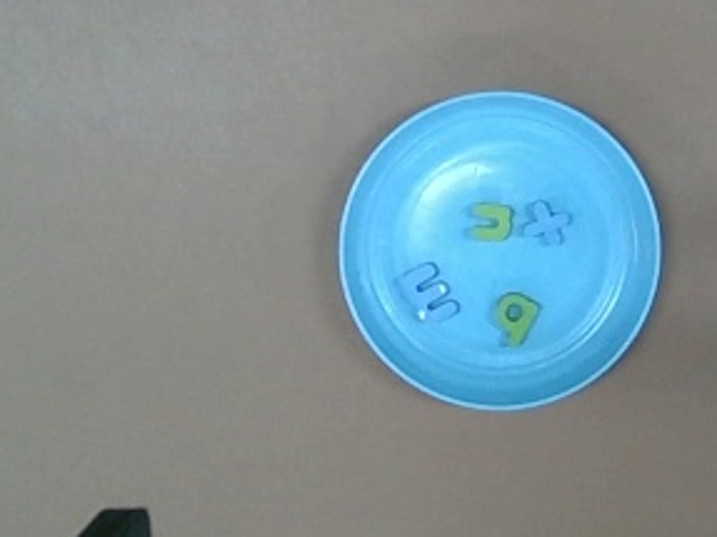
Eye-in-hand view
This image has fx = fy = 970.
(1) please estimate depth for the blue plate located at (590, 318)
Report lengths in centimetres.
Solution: 61.2
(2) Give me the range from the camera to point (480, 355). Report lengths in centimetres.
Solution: 62.6
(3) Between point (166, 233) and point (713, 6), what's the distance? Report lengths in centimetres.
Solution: 38.1
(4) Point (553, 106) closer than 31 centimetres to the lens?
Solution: No
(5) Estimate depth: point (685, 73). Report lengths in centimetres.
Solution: 59.1
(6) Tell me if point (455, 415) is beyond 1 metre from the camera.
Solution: No
